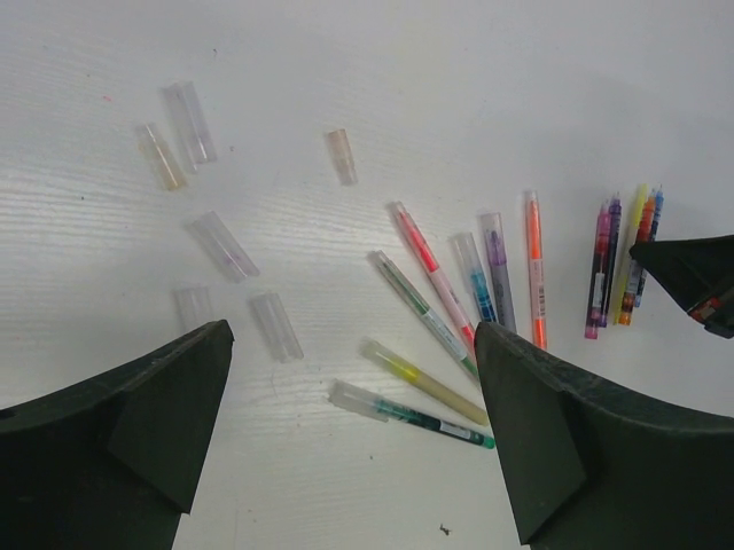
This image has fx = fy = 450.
How far is the spot at (12, 344) from me, looking through this camera? (Unit: cm)
=> 20.3
How much distance separates the camera from the spot at (660, 262)? (Unit: cm)
=> 36.4
Could you estimate how far the spot at (192, 56) is from the camera? (Unit: cm)
=> 23.2
How far off is the spot at (587, 408) from whoever took this picture? (Unit: cm)
=> 7.6
Tell me how far it is between the spot at (192, 56) and the spot at (616, 344). (Unit: cm)
=> 40.9
Estimate, in the real 3D scene, the distance from the spot at (18, 207) to the spot at (6, 346). (Unit: cm)
=> 6.3
